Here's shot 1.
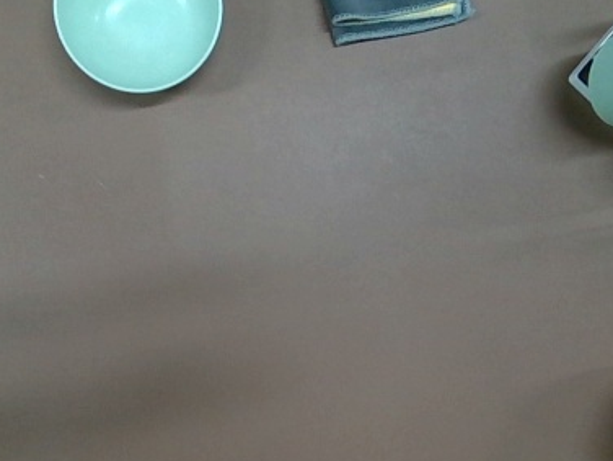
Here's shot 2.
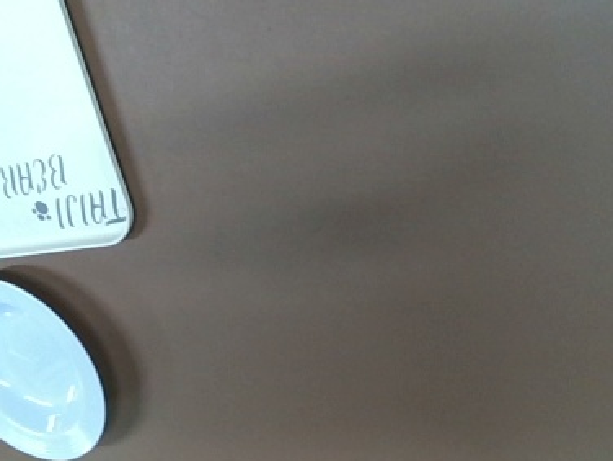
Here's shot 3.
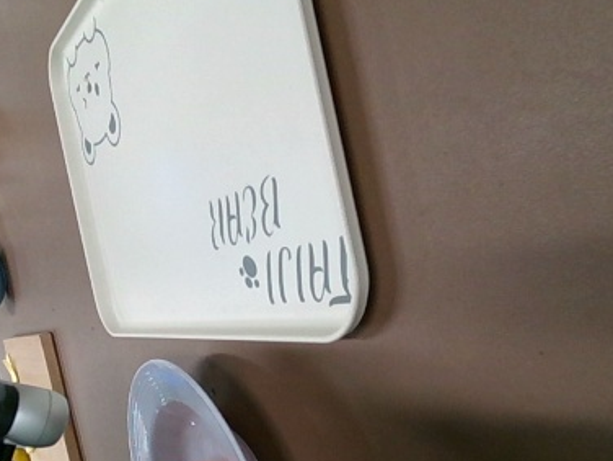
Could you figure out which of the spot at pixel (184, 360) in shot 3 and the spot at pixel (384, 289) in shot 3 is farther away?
the spot at pixel (184, 360) in shot 3
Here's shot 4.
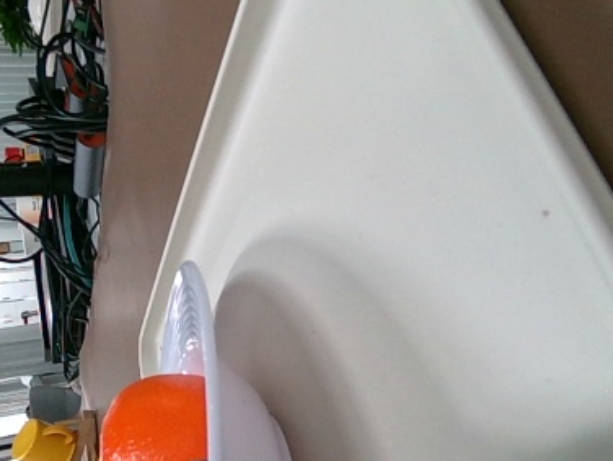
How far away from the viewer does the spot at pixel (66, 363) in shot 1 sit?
56.5 cm
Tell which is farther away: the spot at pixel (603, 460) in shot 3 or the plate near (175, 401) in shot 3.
the plate near (175, 401) in shot 3
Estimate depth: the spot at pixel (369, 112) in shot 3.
26.7 cm
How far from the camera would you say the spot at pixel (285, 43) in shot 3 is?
29.8 cm
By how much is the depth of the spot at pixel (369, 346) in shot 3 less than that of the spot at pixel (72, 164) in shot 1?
26.7 cm
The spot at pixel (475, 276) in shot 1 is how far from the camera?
58.9 cm
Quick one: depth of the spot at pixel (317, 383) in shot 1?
58.3 cm
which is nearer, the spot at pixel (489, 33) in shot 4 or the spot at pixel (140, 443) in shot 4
the spot at pixel (489, 33) in shot 4
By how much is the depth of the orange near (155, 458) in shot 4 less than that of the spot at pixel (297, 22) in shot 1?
37.3 cm
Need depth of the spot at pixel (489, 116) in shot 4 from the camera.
12.1 cm
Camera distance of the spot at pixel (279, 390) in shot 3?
36.0 cm
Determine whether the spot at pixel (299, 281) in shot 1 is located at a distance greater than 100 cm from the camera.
no
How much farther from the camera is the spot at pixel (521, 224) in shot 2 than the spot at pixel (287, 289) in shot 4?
21.0 cm
